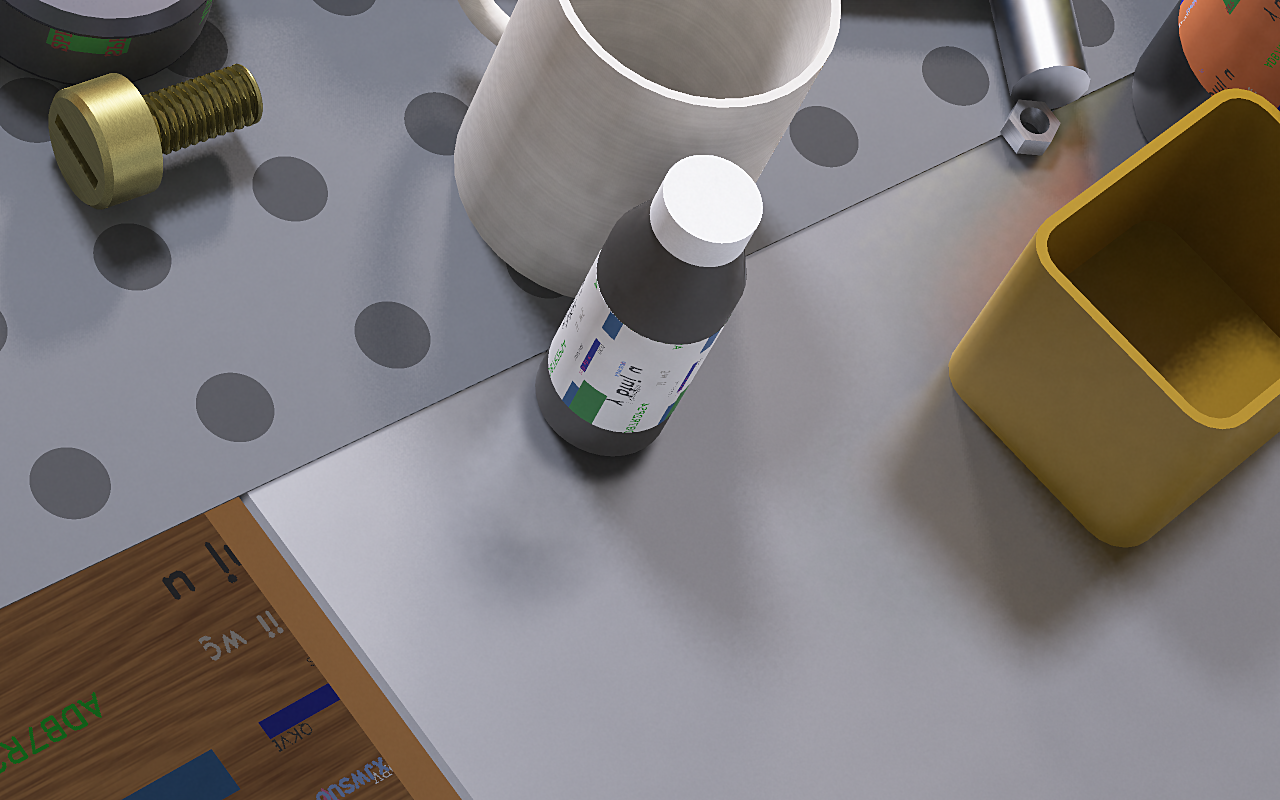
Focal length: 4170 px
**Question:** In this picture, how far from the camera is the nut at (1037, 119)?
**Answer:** 4.6 feet

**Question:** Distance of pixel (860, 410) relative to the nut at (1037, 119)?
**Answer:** 0.5 feet

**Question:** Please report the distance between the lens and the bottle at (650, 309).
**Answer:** 4.0 feet

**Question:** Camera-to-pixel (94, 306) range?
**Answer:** 4.1 feet

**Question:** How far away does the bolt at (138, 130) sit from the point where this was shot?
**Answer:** 4.1 feet

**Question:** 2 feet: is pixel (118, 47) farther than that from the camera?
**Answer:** Yes

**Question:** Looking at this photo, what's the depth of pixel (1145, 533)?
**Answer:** 4.3 feet

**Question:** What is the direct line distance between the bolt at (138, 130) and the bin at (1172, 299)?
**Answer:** 1.2 feet

